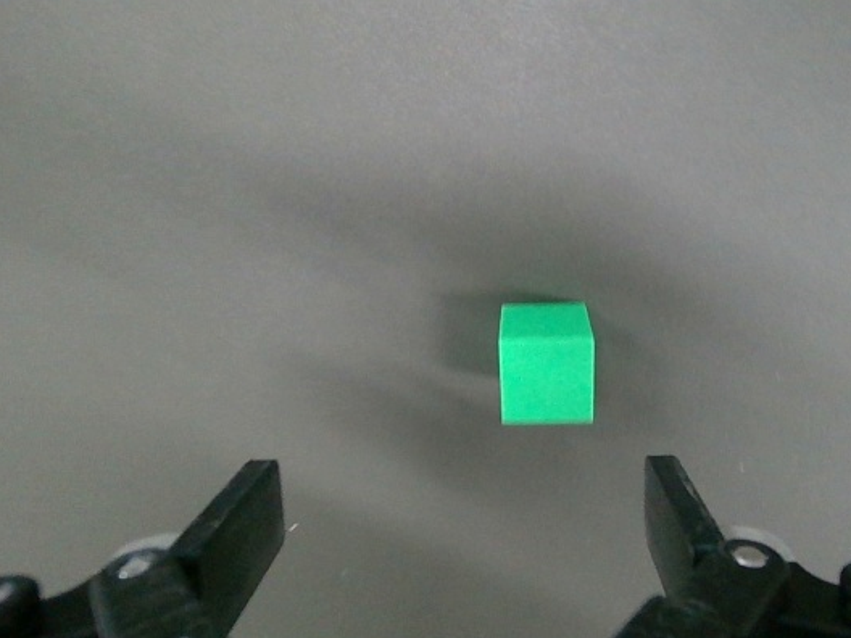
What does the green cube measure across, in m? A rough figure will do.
0.03
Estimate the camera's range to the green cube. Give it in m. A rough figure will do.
0.23
